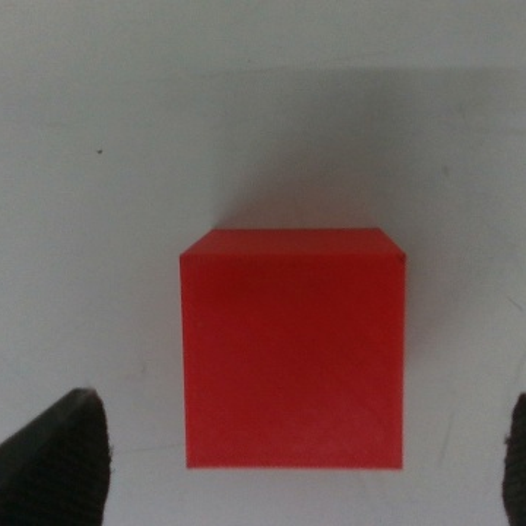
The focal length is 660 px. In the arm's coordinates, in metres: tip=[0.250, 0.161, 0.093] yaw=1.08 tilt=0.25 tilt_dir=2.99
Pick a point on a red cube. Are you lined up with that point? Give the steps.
Red cube: at (294, 348)
Spot straight below the gripper: (313, 386)
Offset right in the picture ≈ -0.004 m
Offset up in the picture ≈ 0.009 m
Picture right, in the arm's axes = (cos(yaw), sin(yaw)) = (cos(1.08), sin(1.08)) = (0.471, 0.882)
Picture up, in the arm's axes = (-sin(yaw), cos(yaw)) = (-0.882, 0.471)
Move = offset right × picture right + offset up × picture up = -0.004 × (0.471, 0.882) + 0.009 × (-0.882, 0.471) = (-0.010, 0.001) m
New position = tip + move = (0.250, 0.161) + (-0.010, 0.001) = (0.240, 0.162) m
Distance to move = √((-0.010)² + 0.001²) = 0.010 m
Lined up (within 0.02 m)? 0.010 < 0.02, so yes
